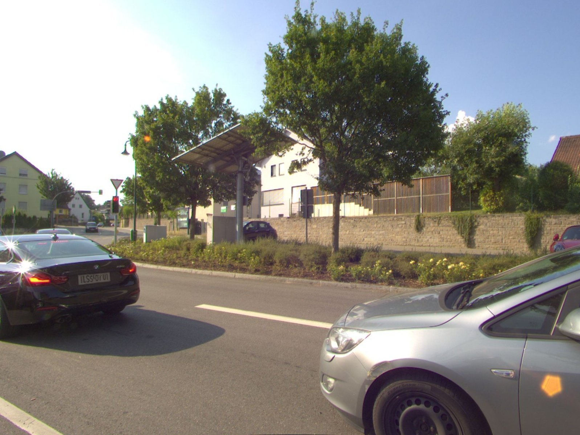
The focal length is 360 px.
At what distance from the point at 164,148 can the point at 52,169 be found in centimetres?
4877

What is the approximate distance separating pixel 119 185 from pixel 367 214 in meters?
19.1

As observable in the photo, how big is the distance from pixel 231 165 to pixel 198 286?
859 cm

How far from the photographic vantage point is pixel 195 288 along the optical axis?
28.7ft

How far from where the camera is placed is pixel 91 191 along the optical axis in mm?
51980

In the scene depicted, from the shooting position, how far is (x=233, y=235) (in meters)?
16.1

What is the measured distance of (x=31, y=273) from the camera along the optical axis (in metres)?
4.72

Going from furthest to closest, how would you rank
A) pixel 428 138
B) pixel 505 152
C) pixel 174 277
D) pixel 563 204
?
pixel 505 152, pixel 563 204, pixel 174 277, pixel 428 138

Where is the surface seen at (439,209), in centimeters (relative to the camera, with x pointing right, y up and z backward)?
(1039, 53, -2470)

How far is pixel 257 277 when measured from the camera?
33.5 ft

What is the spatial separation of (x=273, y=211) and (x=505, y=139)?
2644 centimetres

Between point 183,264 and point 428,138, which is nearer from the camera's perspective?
point 428,138

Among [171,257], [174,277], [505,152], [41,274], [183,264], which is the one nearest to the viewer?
[41,274]

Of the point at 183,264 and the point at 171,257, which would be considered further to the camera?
the point at 171,257

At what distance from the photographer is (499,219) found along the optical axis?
781 inches

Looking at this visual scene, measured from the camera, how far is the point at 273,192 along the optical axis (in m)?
43.0

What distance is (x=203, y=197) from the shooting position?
60.0 feet

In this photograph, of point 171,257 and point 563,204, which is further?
point 563,204

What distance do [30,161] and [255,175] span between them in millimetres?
59182

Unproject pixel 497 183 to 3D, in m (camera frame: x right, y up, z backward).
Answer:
(12.63, 1.99, -21.71)

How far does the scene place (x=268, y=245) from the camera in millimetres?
12210

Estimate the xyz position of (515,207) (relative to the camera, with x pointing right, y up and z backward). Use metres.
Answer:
(15.60, 0.68, -24.58)

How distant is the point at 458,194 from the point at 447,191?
177 cm
